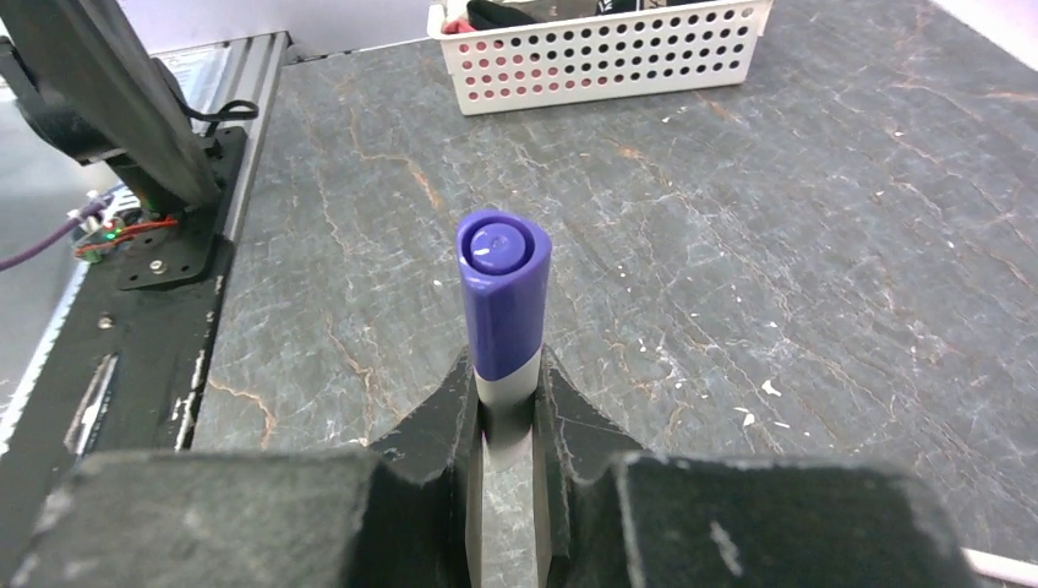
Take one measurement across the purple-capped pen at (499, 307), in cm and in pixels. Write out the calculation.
Physical size ≈ 1.1 cm
Edge pixels: (466, 312), (545, 301)
Size in pixels = sqrt((545 - 466)^2 + (312 - 301)^2) = 80 px
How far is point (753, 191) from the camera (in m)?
0.406
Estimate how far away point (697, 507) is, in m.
0.033
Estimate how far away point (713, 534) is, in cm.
3.2
